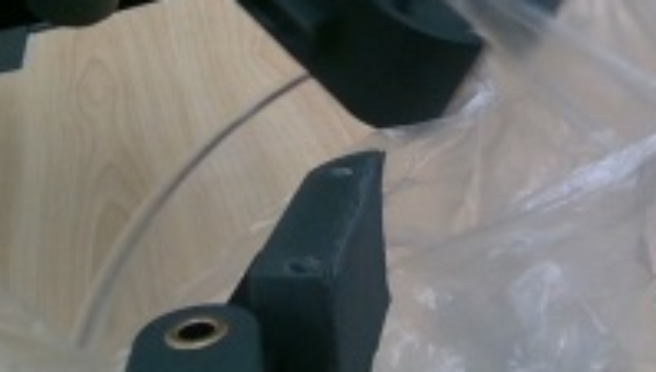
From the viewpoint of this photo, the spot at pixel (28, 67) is 46.5 cm away.
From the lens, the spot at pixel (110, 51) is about 46.4 cm away.
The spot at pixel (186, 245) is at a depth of 34.9 cm.
